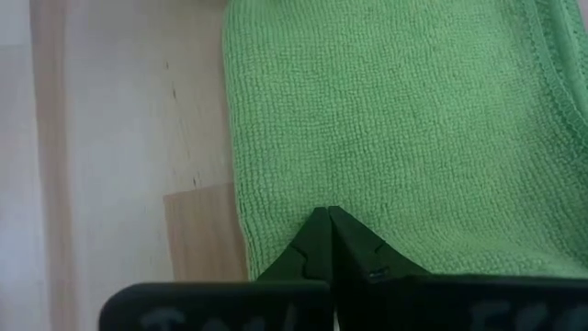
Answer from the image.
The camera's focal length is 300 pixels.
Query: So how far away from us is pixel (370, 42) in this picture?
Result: 13.0 cm.
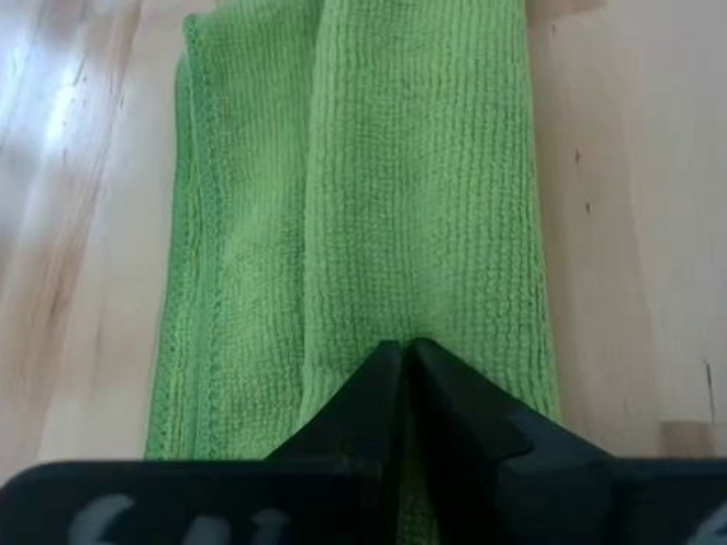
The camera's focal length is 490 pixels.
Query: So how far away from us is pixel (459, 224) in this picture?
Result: 10.5 cm.
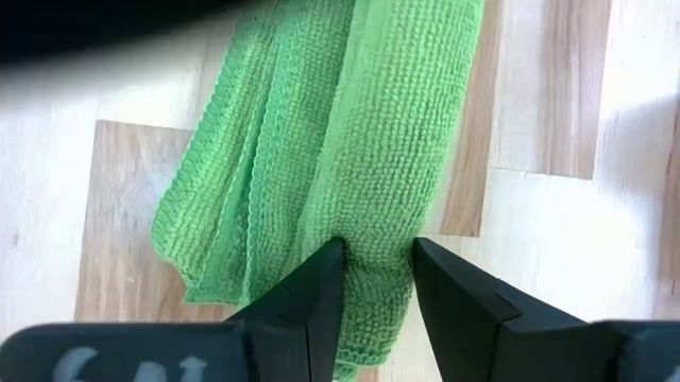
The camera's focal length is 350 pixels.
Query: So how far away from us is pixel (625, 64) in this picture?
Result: 12.3 cm.
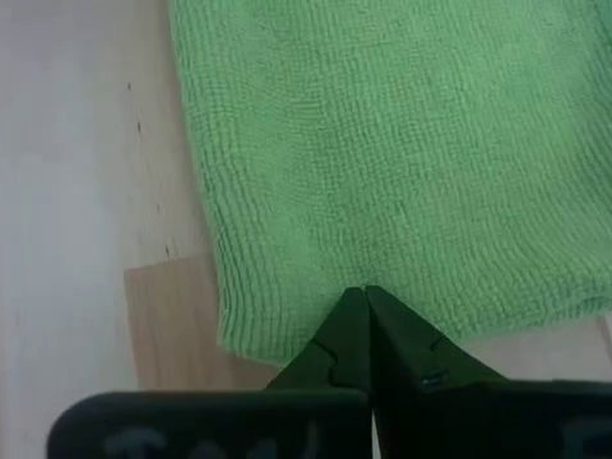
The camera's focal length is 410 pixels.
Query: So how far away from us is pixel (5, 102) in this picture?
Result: 11.9 cm.
